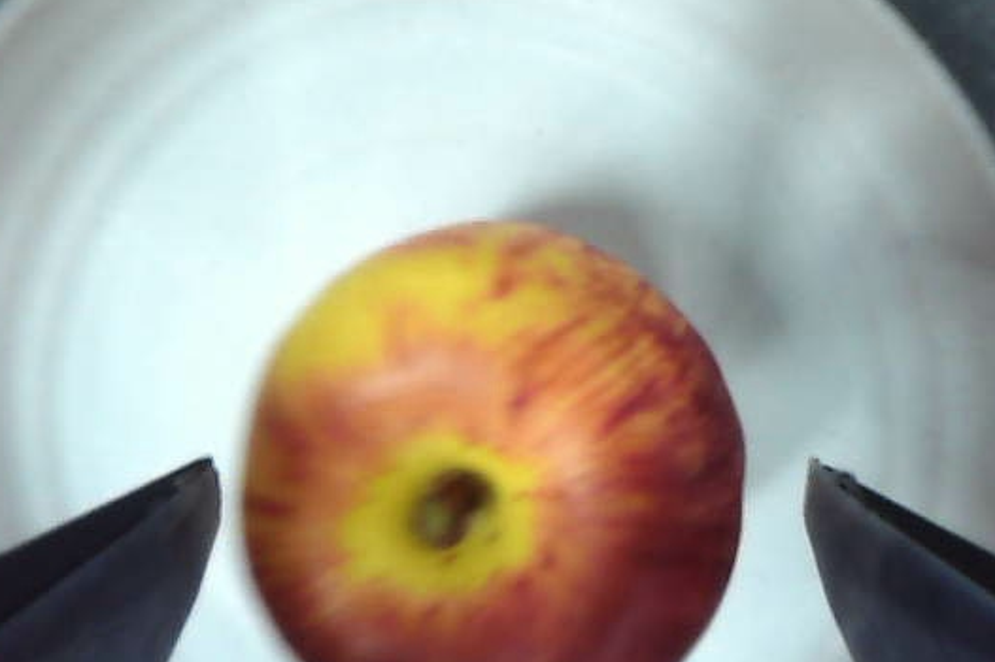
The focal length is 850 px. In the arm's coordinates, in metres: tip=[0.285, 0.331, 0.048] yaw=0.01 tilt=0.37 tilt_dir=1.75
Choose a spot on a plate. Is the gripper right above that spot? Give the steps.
Plate: pixel (280, 70)
Where the gripper would land: (531, 481)
Gap right in the picture ≈ -0.049 m
Gap up in the picture ≈ 0.071 m
Picture right, in the arm's axes = (cos(yaw), sin(yaw)) = (cos(0.01), sin(0.01)) = (1.000, 0.010)
Picture up, in the arm's axes = (-sin(yaw), cos(yaw)) = (-0.010, 1.000)
Move = gap right × picture right + gap up × picture up = -0.049 × (1.000, 0.010) + 0.071 × (-0.010, 1.000) = (-0.050, 0.071) m
Goal = tip + move = (0.285, 0.331) + (-0.050, 0.071) = (0.235, 0.402) m
Length of the move = √((-0.050)² + 0.071²) = 0.087 m
Lined up (within 0.02 m)? 0.087 ≥ 0.02, so no
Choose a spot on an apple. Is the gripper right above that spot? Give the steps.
Apple: pixel (493, 476)
Where the gripper would land: (531, 481)
Gap right in the picture ≈ -0.003 m
Gap up in the picture ≈ 0.007 m
Picture right, in the arm's axes = (cos(yaw), sin(yaw)) = (cos(0.01), sin(0.01)) = (1.000, 0.010)
Picture up, in the arm's axes = (-sin(yaw), cos(yaw)) = (-0.010, 1.000)
Move = gap right × picture right + gap up × picture up = -0.003 × (1.000, 0.010) + 0.007 × (-0.010, 1.000) = (-0.003, 0.007) m
Goal = tip + move = (0.285, 0.331) + (-0.003, 0.007) = (0.282, 0.338) m
Length of the move = √((-0.003)² + 0.007²) = 0.008 m
Lined up (within 0.02 m)? 0.008 < 0.02, so yes
